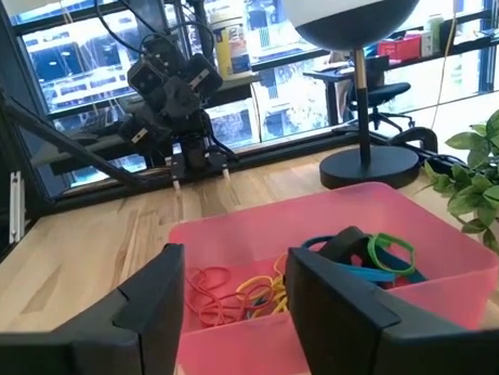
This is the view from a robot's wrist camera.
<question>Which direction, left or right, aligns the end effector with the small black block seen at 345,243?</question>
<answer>right</answer>
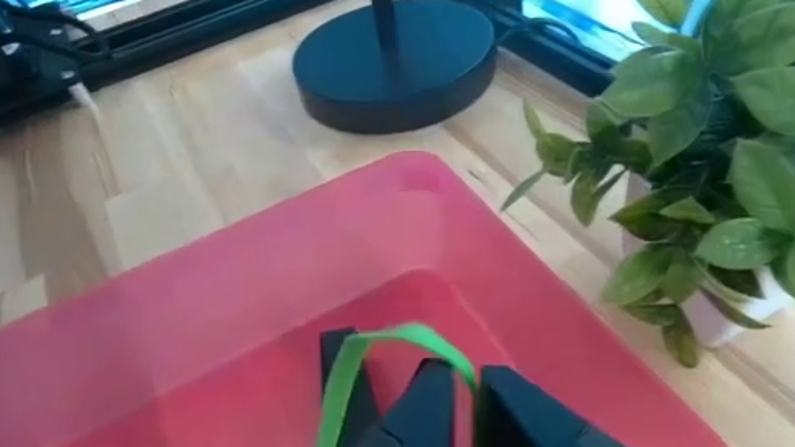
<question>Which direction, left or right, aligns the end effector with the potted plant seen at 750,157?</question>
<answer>right</answer>
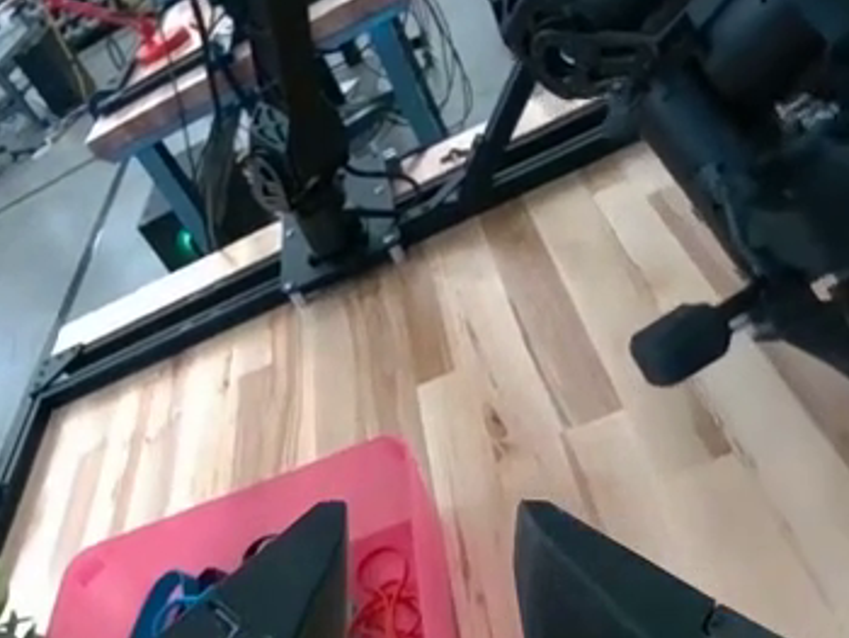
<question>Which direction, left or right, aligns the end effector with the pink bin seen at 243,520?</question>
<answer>left</answer>
